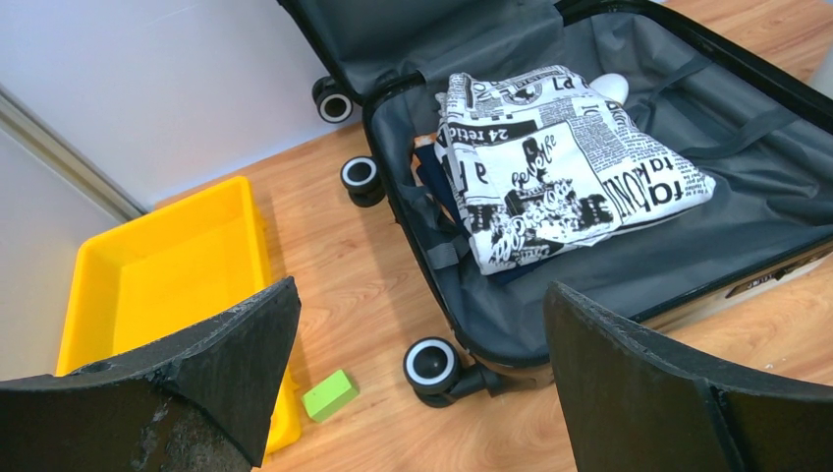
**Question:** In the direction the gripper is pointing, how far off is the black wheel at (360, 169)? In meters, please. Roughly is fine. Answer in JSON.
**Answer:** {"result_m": 0.35}

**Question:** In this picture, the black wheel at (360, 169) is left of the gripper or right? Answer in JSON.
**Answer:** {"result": "left"}

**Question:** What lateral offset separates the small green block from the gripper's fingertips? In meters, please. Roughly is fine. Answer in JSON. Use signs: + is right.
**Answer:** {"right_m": -0.09}

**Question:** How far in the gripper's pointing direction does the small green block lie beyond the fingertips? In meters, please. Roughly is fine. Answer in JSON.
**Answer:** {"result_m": 0.07}

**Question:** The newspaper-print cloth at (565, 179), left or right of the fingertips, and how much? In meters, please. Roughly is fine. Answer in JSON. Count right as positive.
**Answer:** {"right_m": 0.14}

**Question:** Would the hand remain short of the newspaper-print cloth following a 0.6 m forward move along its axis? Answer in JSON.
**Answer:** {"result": false}

